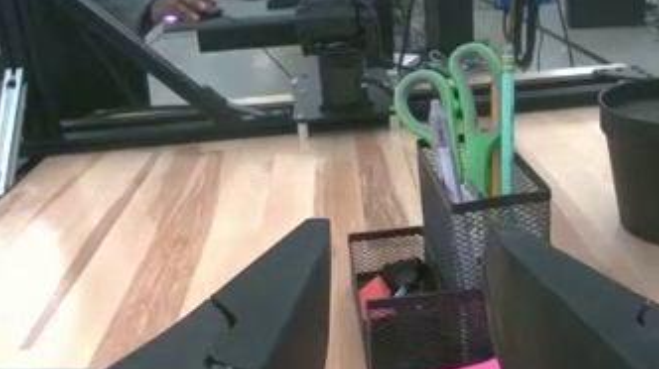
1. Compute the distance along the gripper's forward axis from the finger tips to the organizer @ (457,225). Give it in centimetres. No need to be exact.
20 centimeters.
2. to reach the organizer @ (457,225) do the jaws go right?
Yes.
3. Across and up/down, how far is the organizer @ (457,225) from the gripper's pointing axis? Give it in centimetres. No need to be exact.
5 centimeters right, 11 centimeters down.
